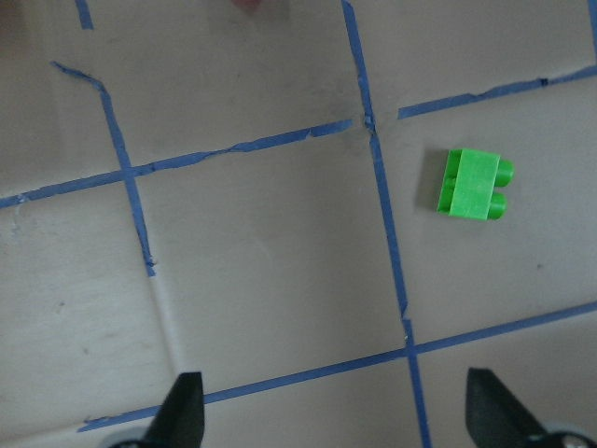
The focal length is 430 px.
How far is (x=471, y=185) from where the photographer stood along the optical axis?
0.403 m

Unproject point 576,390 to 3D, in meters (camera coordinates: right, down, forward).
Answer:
(0.302, 0.183, 0.473)

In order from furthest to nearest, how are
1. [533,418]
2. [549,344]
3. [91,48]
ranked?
1. [549,344]
2. [91,48]
3. [533,418]

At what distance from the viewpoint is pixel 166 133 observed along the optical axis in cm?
41.3

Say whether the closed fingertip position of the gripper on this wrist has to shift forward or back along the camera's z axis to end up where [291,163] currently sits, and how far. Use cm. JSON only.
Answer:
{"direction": "forward", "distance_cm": 26.4}

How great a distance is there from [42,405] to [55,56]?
34.5cm

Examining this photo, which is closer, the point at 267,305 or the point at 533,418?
the point at 533,418

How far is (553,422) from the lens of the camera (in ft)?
1.563

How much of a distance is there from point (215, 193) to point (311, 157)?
0.326ft

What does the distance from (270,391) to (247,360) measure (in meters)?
0.042

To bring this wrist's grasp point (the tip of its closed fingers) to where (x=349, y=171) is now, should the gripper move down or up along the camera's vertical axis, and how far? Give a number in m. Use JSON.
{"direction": "up", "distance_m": 0.110}

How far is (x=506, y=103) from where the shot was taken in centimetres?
42.8

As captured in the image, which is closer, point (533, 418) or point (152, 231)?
point (533, 418)

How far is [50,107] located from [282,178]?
0.739 feet

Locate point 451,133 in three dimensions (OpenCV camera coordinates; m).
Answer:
(0.150, -0.090, 0.429)

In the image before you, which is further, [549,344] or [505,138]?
[549,344]

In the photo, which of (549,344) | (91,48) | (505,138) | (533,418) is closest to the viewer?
(533,418)

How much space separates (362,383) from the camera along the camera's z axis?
45.8 centimetres

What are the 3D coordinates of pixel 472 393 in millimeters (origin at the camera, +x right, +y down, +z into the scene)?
(56, 55, 140)

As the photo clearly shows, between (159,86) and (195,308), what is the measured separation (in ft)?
0.715

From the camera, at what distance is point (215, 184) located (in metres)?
0.422

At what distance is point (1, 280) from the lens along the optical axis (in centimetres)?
42.2

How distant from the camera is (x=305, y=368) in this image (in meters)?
0.452

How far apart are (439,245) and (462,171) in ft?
0.270

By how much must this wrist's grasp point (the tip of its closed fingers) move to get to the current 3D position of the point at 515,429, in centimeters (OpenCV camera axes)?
(4.4, -0.5, -4.9)

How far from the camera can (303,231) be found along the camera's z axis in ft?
1.421

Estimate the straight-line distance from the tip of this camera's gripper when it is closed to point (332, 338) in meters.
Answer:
0.297
